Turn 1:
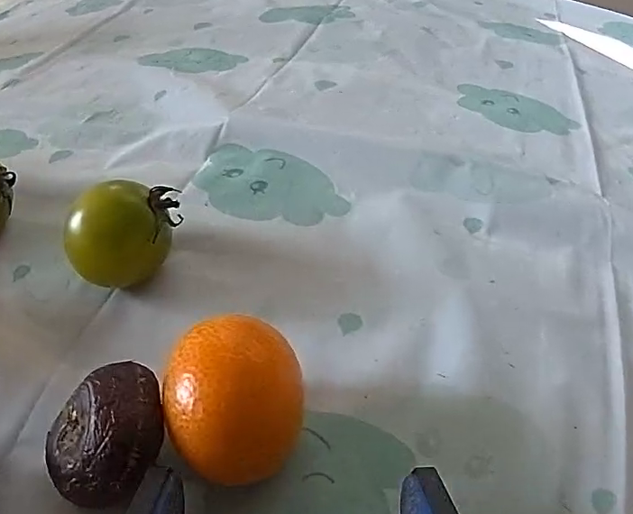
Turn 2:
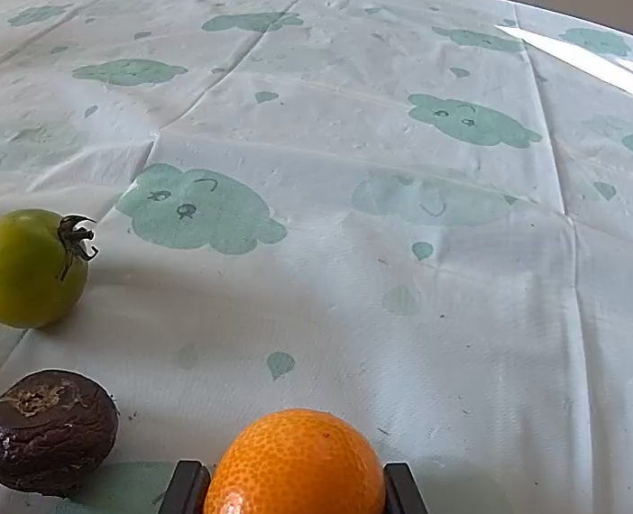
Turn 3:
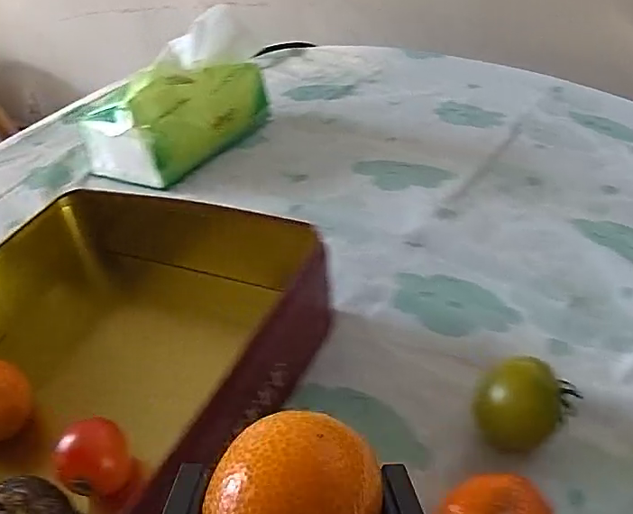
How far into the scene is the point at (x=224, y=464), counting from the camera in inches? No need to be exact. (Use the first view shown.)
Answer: 5 in
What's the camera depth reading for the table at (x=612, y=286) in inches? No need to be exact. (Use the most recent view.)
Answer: 11 in
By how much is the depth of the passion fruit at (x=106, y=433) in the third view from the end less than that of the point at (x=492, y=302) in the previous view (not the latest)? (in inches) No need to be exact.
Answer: 2 in
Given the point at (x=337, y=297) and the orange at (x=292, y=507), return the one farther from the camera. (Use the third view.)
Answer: the point at (x=337, y=297)
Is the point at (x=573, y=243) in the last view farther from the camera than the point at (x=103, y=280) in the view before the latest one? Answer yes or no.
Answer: yes
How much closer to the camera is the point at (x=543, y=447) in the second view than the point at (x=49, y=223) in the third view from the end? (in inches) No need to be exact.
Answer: 3 in
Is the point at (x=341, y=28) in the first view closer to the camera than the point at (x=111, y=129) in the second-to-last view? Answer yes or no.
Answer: no
